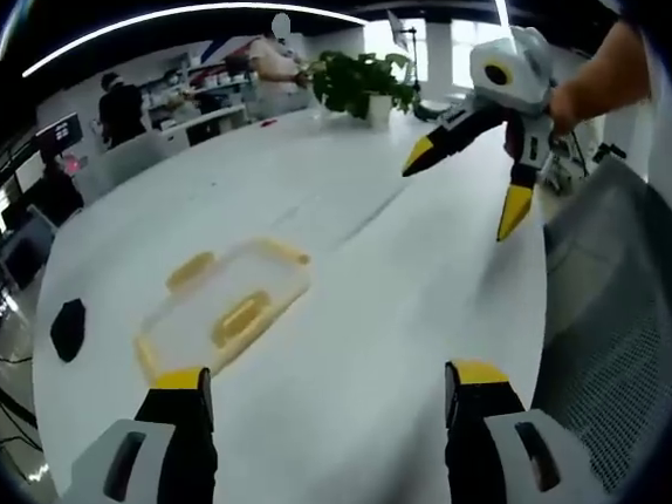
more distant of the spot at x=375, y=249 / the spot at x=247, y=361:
spot at x=375, y=249
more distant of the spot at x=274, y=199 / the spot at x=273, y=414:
spot at x=274, y=199
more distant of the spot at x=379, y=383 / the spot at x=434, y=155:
spot at x=434, y=155
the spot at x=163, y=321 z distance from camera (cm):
20.6
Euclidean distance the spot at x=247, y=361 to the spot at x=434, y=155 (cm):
25.7
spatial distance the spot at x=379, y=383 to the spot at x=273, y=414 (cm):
8.0
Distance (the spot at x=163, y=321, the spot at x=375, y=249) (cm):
24.6
